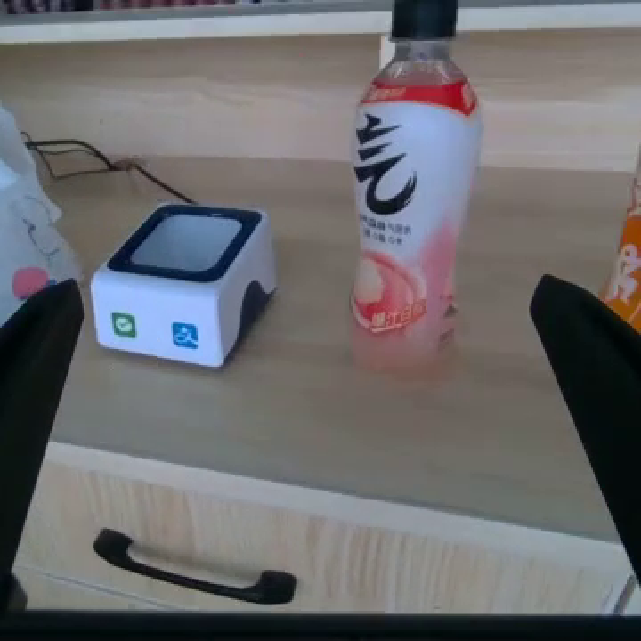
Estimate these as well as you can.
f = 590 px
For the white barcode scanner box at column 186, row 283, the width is 12.4 cm.
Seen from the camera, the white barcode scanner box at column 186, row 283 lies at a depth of 36.1 cm.
